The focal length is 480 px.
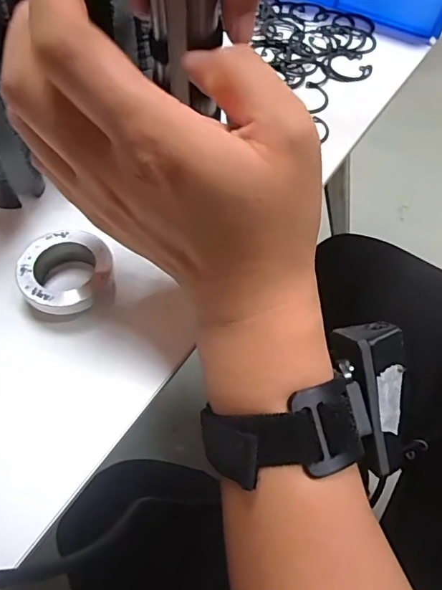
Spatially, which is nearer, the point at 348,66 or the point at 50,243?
the point at 50,243

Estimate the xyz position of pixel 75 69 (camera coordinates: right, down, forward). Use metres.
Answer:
(-0.046, -0.071, 0.153)

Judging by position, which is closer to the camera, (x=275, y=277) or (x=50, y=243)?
(x=275, y=277)

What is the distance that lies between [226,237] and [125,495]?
34.7cm

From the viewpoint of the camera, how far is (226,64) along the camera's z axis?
17.8 centimetres

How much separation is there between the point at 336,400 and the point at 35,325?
0.161m

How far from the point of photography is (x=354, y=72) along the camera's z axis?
385 millimetres

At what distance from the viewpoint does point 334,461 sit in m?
0.196

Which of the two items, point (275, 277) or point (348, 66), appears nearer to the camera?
point (275, 277)

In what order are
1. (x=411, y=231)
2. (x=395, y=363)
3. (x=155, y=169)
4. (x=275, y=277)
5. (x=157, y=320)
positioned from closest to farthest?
1. (x=155, y=169)
2. (x=275, y=277)
3. (x=395, y=363)
4. (x=157, y=320)
5. (x=411, y=231)

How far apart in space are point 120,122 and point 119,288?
0.392ft

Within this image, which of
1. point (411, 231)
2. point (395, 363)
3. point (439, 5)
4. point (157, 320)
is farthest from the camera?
point (411, 231)

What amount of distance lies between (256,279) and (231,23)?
0.116 meters

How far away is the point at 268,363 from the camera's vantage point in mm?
197

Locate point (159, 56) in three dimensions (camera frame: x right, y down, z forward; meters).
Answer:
(-0.030, -0.114, 0.234)

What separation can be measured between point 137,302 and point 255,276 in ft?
0.294

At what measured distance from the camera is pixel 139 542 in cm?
43.8

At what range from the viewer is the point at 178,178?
17.1 cm

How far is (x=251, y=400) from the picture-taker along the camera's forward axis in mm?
198

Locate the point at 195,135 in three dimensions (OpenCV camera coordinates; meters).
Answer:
(-0.009, -0.055, 0.167)

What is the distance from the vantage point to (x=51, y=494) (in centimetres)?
21.9

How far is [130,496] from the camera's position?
0.449 m

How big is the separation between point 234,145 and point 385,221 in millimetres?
1182
